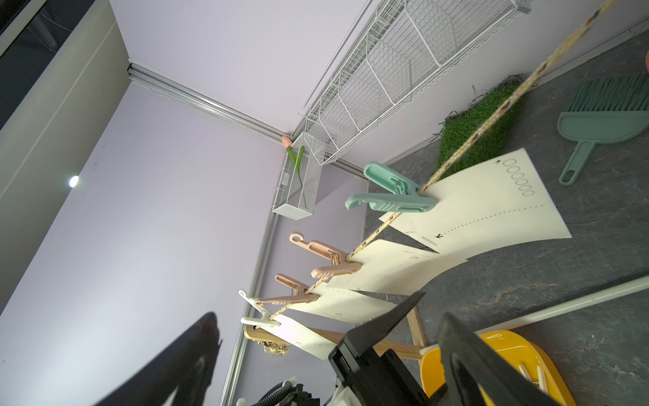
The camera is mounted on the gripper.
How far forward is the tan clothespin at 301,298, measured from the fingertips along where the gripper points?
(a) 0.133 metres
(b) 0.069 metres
a
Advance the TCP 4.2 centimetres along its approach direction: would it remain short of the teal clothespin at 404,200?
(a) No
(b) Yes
b
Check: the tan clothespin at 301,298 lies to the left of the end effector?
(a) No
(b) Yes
b
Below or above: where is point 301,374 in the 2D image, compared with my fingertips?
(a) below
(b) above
a
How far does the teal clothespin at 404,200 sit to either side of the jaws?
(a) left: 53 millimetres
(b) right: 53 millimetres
b
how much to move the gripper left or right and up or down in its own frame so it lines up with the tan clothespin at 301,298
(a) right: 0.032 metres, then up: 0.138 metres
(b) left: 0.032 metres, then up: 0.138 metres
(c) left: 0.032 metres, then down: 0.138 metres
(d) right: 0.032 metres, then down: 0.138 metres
c
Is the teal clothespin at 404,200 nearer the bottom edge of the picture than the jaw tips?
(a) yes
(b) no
b
